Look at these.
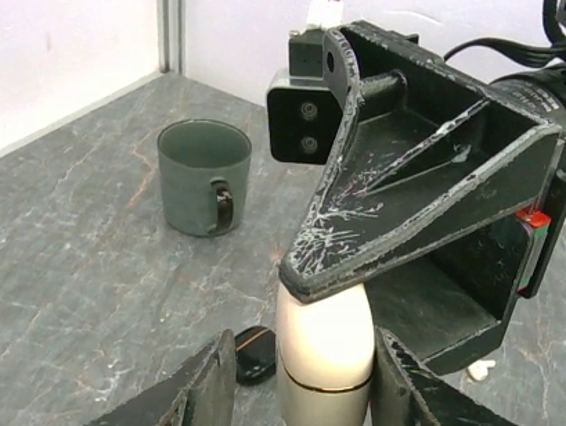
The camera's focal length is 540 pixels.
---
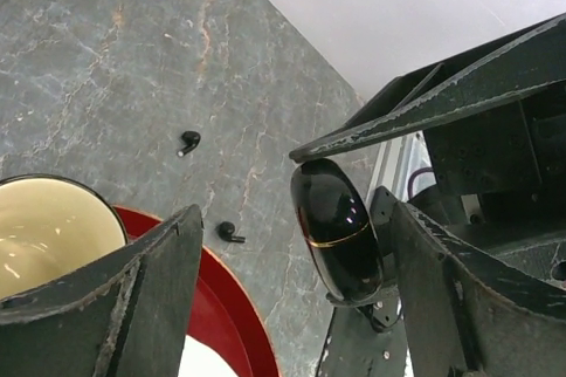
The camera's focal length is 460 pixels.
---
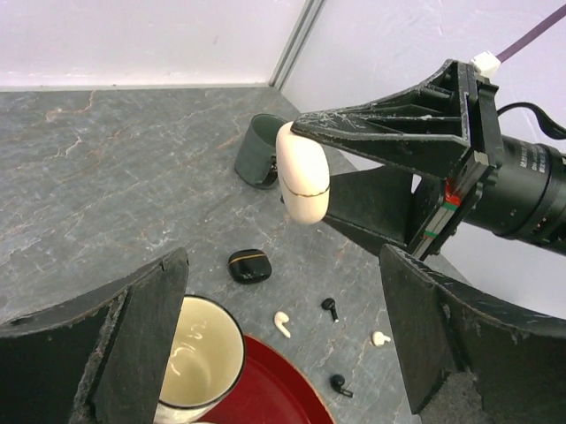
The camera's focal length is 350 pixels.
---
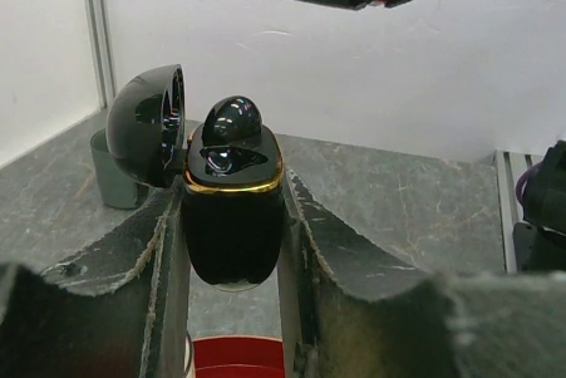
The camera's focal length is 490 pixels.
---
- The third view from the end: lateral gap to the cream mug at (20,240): 7.2 inches to the left
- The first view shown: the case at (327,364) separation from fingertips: 1.1 inches
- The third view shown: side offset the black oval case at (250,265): 1.8 inches to the left
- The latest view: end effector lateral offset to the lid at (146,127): 0.7 inches to the left
